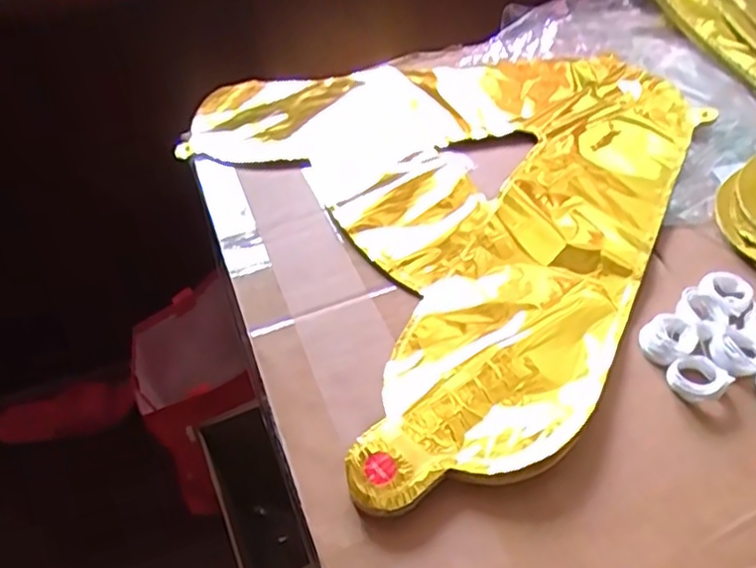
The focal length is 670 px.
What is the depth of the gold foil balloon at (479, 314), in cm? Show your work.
Edge pixels: (192, 119), (715, 115)
Real size ≈ 37.0 cm
Apparent size = √((715 − 192)² + (119 − 115)²) = 523 px
Depth = focal length × real size ÷ apparent size = 670 × 37.0 ÷ 523 = 47.4 cm
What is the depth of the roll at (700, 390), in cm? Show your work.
Edge pixels: (675, 360), (718, 398)
Real size ≈ 3.0 cm
Apparent size = √((718 − 675)² + (398 − 360)²) = 57 px
Depth = focal length × real size ÷ apparent size = 670 × 3.0 ÷ 57 = 35.3 cm
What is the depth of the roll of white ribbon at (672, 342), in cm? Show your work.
Edge pixels: (638, 340), (698, 340)
Real size ≈ 3.3 cm
Apparent size = 698 − 638 = 60 px
Depth = focal length × real size ÷ apparent size = 670 × 3.3 ÷ 60 = 36.9 cm
